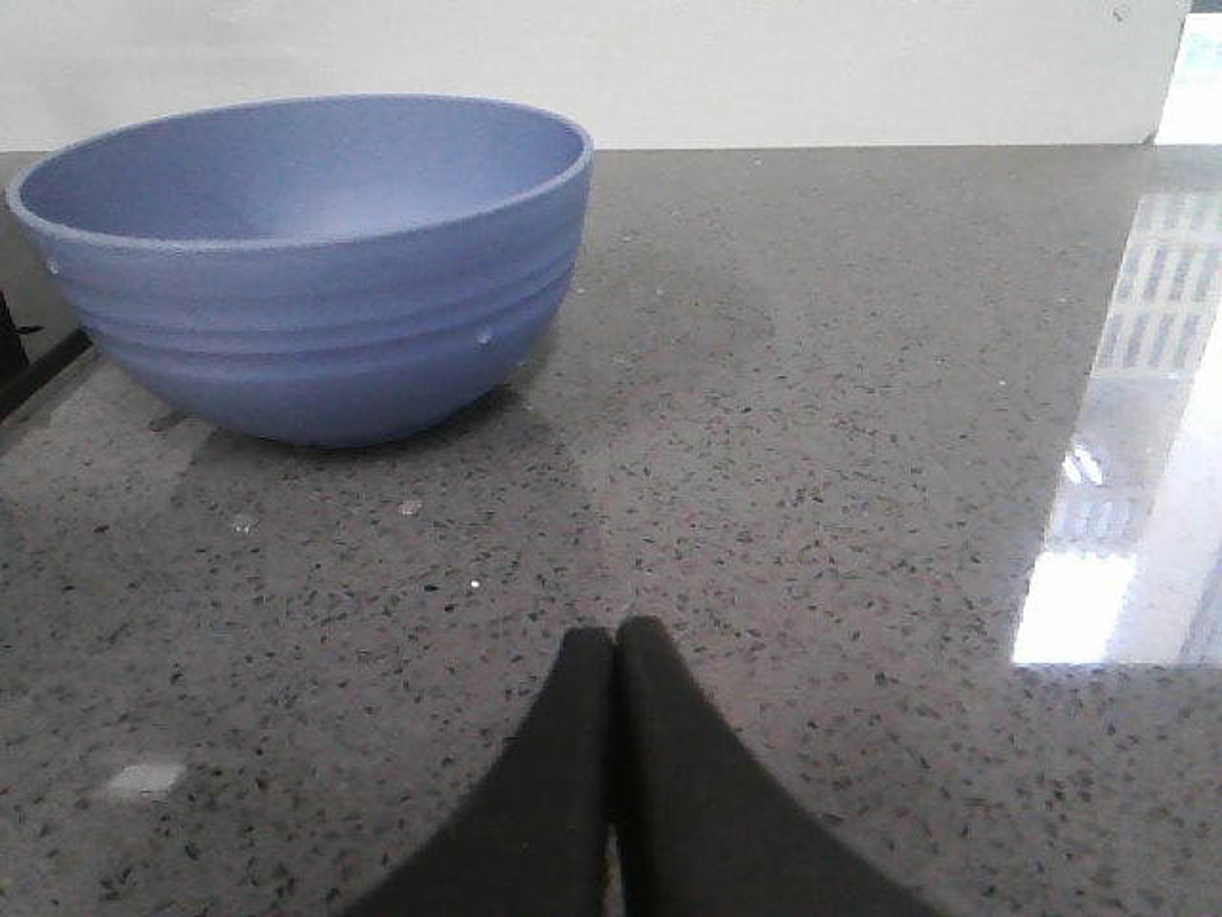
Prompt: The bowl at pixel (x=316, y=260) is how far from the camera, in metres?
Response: 0.195 m

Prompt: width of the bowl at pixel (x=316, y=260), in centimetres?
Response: 12.1 cm

